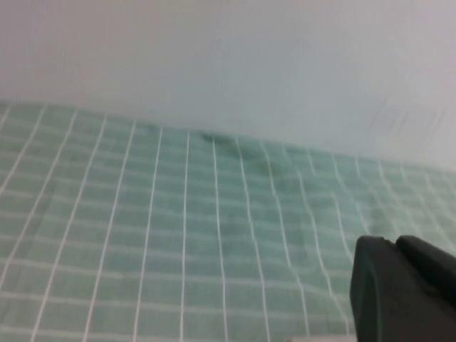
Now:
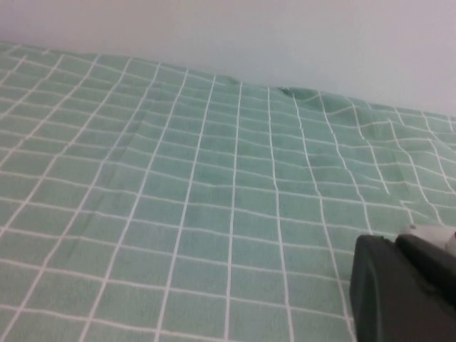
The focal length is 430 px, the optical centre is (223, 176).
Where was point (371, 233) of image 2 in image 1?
[267, 319]
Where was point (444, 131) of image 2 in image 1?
[350, 176]
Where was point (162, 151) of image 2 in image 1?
[71, 235]
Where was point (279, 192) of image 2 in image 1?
[186, 278]
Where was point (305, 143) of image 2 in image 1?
[218, 207]
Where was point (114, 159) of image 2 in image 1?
[20, 255]
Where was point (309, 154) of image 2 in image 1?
[221, 222]
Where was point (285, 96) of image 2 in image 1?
[205, 142]
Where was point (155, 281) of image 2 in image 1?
out of view
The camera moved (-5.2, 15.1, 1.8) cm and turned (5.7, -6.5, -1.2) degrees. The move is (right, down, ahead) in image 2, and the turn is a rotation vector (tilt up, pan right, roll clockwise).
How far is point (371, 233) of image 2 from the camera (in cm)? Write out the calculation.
In image 1: (267, 319)
Lens distortion: small
Without the rotation = (267, 319) rotated by (-5.7, 6.5, 1.2) degrees = (316, 373)
Parallax in y = 373 − 233 = 140 px
Pixels from centre = 373 − 176 = 197 px
Depth = (focal length × move down − pixels from centre × move ahead) ÷ parallax = (430 × 15.1 − 197 × 1.8) ÷ 140 = (6493 − 354.6) ÷ 140 = 6138.4 ÷ 140 = 43.8 cm
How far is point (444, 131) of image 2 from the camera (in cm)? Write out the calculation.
In image 1: (350, 176)
Lens distortion: small
Without the rotation = (350, 176) rotated by (-5.7, 6.5, 1.2) degrees = (406, 223)
Parallax in y = 223 − 131 = 92 px
Pixels from centre = 223 − 176 = 47 px
Depth = (focal length × move down − pixels from centre × move ahead) ÷ parallax = (430 × 15.1 − 47 × 1.8) ÷ 92 = (6493 − 84.6) ÷ 92 = 6408.4 ÷ 92 = 69.7 cm
